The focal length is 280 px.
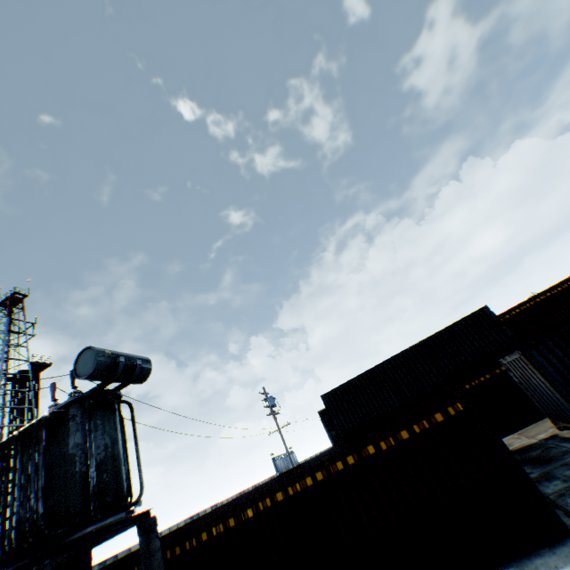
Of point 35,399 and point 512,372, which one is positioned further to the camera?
point 35,399

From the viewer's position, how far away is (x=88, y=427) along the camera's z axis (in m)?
6.52

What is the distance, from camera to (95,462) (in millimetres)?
6461

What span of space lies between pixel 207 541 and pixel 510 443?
1282 cm

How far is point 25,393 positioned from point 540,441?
4795 centimetres

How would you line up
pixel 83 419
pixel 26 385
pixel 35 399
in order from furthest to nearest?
pixel 26 385
pixel 35 399
pixel 83 419

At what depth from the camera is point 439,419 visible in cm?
669

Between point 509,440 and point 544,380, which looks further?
point 509,440

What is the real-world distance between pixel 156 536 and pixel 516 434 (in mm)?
15481

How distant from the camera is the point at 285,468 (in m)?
57.4

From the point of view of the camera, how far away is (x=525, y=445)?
11.2m

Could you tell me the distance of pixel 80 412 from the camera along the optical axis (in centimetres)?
697

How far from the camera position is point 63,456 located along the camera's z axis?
6602mm

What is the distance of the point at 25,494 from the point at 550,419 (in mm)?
16476

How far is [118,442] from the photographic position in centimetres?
705

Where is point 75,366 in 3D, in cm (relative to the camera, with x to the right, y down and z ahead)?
(-525, 204, 714)

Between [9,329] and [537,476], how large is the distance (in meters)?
48.4

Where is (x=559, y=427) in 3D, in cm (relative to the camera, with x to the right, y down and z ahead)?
(1039, 537, 1077)

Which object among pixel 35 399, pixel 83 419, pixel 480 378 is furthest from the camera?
pixel 35 399

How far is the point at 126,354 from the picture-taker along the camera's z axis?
7.88 metres

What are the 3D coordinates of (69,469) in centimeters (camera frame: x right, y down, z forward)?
(-486, 416, 641)

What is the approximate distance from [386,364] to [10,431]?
134 ft

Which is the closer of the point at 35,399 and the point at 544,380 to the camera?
the point at 544,380
